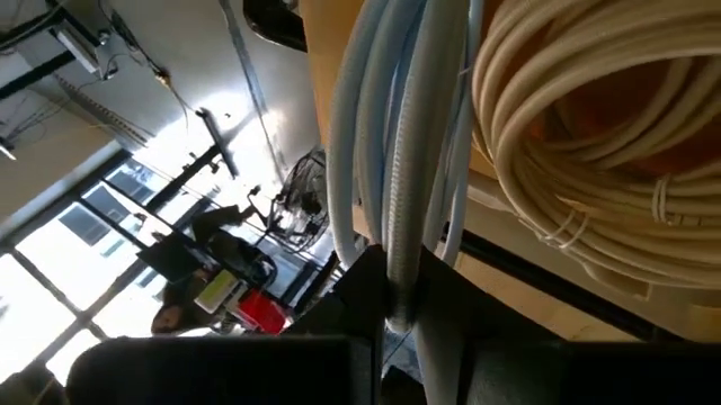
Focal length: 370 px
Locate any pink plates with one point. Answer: I don't see the pink plates anywhere in the frame.
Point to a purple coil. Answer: This photo doesn't show any purple coil.
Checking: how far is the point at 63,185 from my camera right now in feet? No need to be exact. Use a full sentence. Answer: From where the picture was taken, the point at 63,185 is about 13 feet away.
